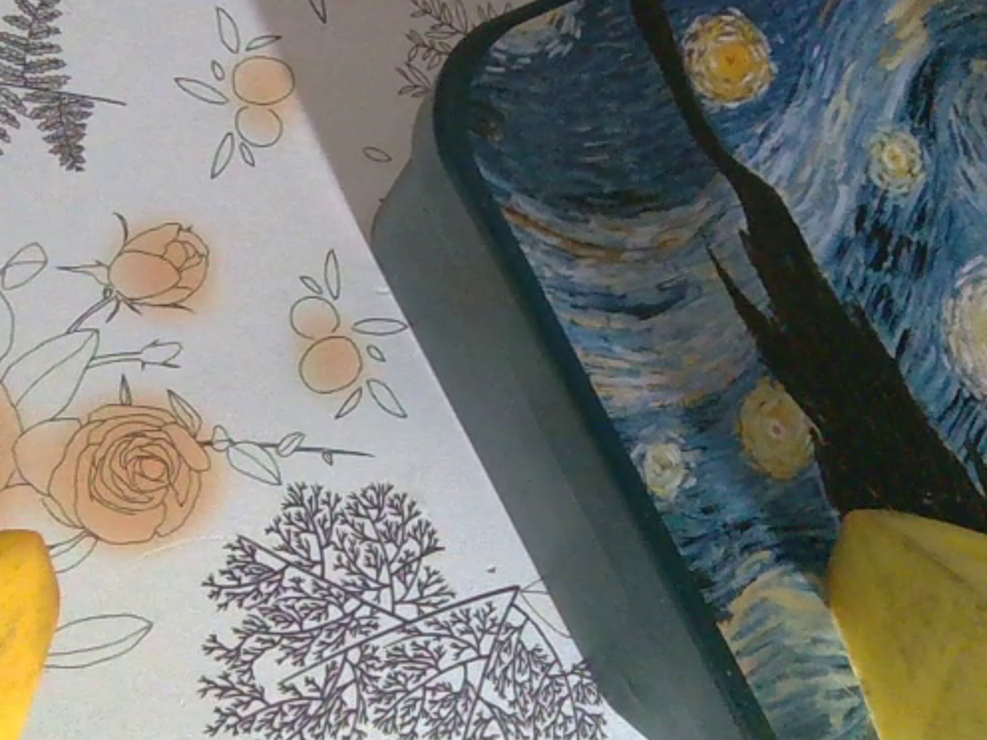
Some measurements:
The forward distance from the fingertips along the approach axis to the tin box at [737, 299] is 1.6 centimetres.
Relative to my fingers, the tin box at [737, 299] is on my right.
